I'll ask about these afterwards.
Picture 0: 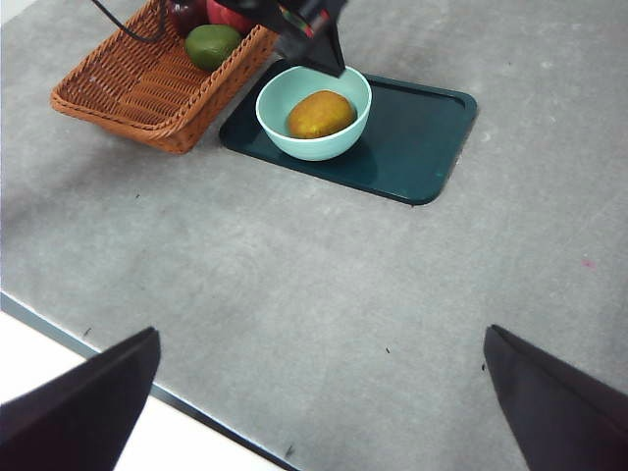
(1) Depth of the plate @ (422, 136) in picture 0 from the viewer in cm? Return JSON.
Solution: {"value_cm": 48.2}
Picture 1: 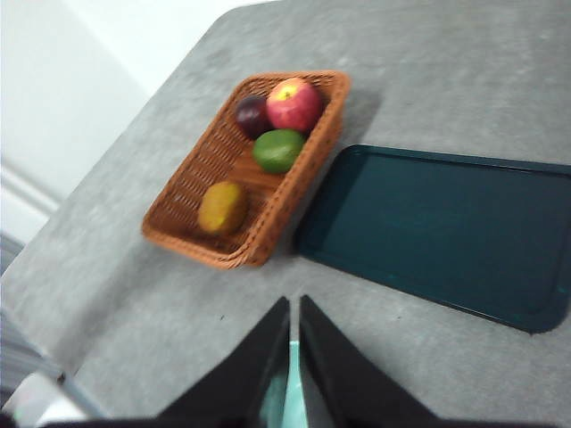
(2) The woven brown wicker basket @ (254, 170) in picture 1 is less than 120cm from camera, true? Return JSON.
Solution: {"value": true}
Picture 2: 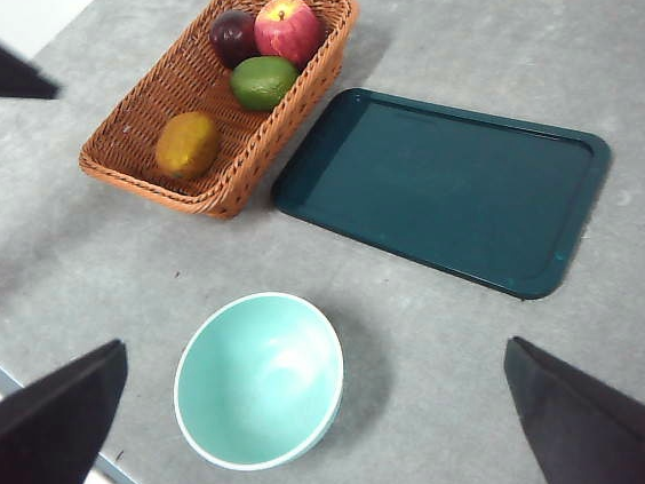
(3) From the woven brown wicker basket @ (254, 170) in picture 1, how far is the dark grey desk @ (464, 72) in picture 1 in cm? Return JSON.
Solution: {"value_cm": 29.6}
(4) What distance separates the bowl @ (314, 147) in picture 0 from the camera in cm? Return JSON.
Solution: {"value_cm": 43.4}
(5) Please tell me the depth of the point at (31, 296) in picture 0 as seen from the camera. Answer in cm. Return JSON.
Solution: {"value_cm": 43.7}
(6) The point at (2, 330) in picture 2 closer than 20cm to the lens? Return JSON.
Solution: {"value": false}
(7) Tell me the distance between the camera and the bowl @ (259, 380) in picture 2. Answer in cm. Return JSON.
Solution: {"value_cm": 40.1}
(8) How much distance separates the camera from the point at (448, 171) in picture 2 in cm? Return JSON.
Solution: {"value_cm": 45.9}
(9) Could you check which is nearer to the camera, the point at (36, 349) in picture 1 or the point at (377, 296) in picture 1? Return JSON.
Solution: {"value": "point at (377, 296) in picture 1"}
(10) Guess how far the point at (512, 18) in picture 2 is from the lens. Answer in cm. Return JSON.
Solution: {"value_cm": 54.6}
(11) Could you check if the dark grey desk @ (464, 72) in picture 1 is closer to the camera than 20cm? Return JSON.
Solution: {"value": false}
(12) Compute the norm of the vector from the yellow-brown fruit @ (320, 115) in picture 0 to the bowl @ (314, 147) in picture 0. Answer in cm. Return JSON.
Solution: {"value_cm": 4.6}
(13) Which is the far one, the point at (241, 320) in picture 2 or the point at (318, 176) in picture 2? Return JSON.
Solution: {"value": "point at (318, 176) in picture 2"}
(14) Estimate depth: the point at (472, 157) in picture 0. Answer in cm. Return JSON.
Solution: {"value_cm": 46.1}
